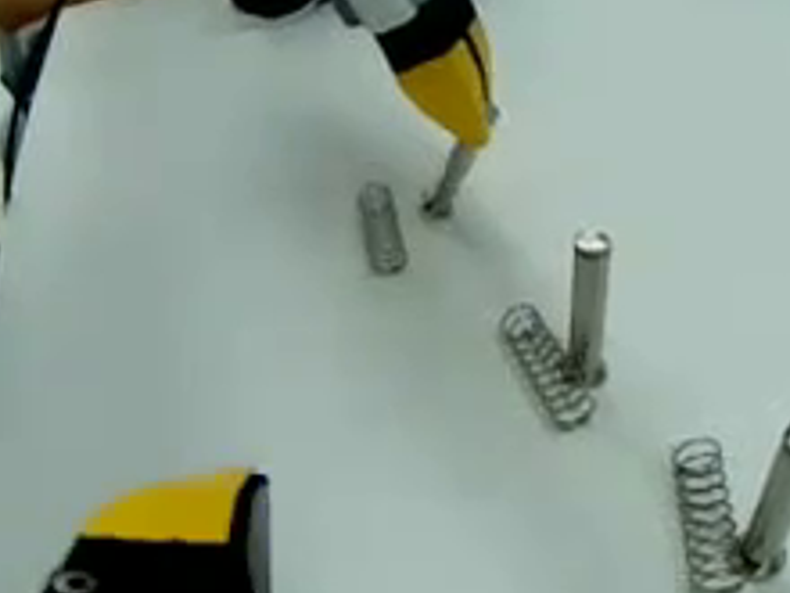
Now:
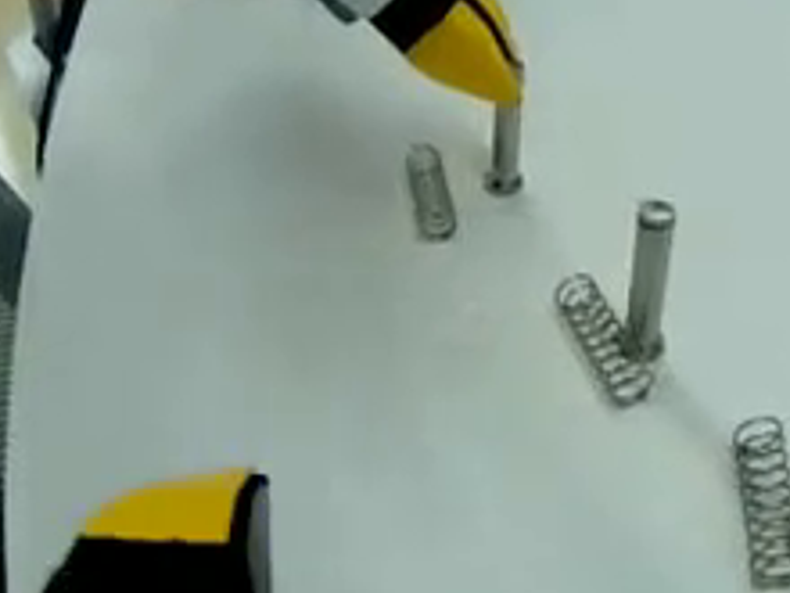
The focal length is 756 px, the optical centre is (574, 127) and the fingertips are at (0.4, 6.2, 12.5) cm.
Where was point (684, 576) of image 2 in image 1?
[627, 590]
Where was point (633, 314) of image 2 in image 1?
[575, 341]
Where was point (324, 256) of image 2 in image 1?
[279, 287]
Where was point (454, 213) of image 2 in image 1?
[404, 249]
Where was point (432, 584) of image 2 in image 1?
out of view
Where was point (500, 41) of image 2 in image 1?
[483, 79]
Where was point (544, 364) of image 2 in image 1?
[491, 389]
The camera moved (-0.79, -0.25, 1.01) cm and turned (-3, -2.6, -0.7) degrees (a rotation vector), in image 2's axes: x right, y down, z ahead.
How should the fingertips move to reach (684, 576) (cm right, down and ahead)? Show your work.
Same point in image 1: (627, 590)
Lens distortion: large, but it mostly cancels out here
With the camera's turn undone = (627, 590) rotated by (3, 2.6, 0.7) degrees = (654, 540)
Shift in y = 540 - 576 = -36 px
Pixels from centre = 540 - 127 = 413 px
Depth = (focal length * move down - pixels from centre * move ahead) / shift = (756 * (-0.25) - 413 * 1.01) / (-36) = (-189 - 417.13) / (-36) = -606.13 / (-36) = 16.8 cm
Right of the camera: about 2.8 cm
Down from the camera: about 11.5 cm
From the fingertips = (right, down, depth) - fingertips = (2.8, 11.5, 16.8) - (0.4, 6.2, 12.5) = (2.4, 5.3, 4.3) cm
Between the fingers? no
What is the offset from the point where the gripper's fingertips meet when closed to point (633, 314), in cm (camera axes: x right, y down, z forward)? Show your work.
Same point in image 1: (575, 341)
Lens distortion: small
With the camera's turn undone = (575, 341) rotated by (3, 2.6, 0.7) degrees = (607, 299)
Shift in x = 607 - 633 = -26 px
Pixels from centre = 607 - 574 = 33 px
Depth = (focal length * move right - pixels from centre * move ahead) / shift = (756 * (-0.79) - 33 * 1.01) / (-26) = (-597.24 - 33.33) / (-26) = -630.57 / (-26) = 24.3 cm
Right of the camera = (x - centre x) * depth / focal length = (633 - 574) * 24.3 / 756 = 1.9 cm
Down from the camera = (y - centre y) * depth / focal length = (314 - 127) * 24.3 / 756 = 6.0 cm
From the fingertips = (right, down, depth) - fingertips = (1.9, 6.0, 24.3) - (0.4, 6.2, 12.5) = (1.5, -0.2, 11.8) cm
Between the fingers? no
